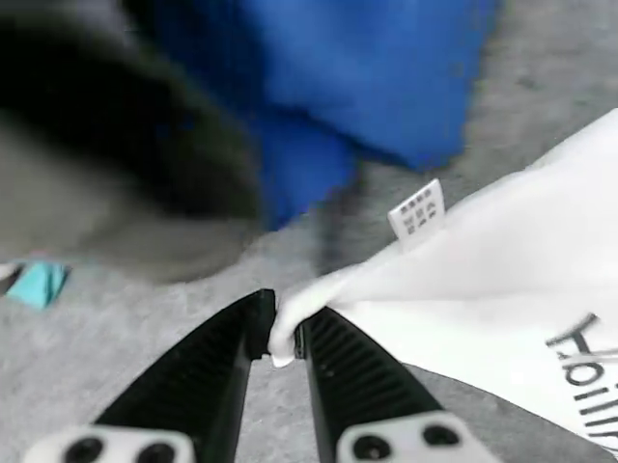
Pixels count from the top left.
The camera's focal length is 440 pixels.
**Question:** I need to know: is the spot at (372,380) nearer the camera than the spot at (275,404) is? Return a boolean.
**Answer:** True

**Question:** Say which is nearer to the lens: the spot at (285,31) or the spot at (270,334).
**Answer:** The spot at (285,31).

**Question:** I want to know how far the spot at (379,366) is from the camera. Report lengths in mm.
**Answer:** About 97 mm.

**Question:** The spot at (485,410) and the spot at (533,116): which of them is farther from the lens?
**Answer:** The spot at (485,410).

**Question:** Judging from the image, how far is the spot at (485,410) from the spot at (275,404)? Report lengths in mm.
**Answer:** About 85 mm.

